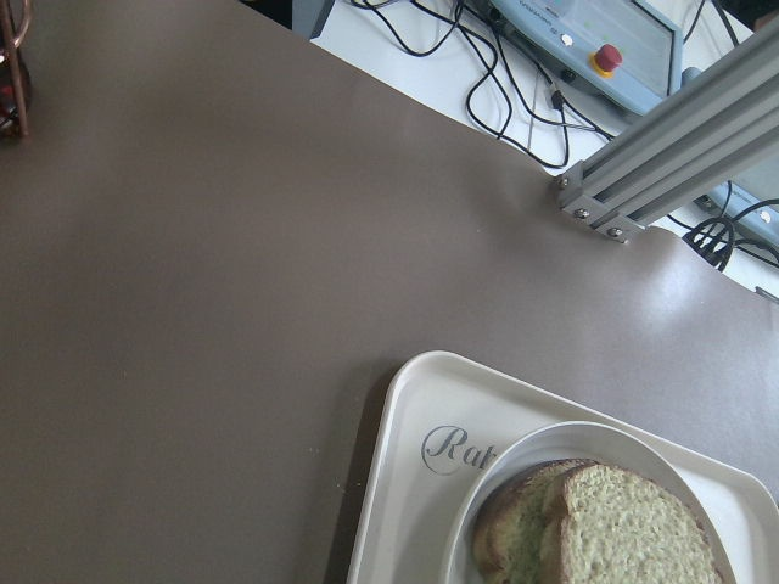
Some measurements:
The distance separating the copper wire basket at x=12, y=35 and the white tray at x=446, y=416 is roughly twenty-six centimetres.
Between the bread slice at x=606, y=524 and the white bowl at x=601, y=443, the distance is six centimetres.
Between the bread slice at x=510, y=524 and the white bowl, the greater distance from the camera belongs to the white bowl.
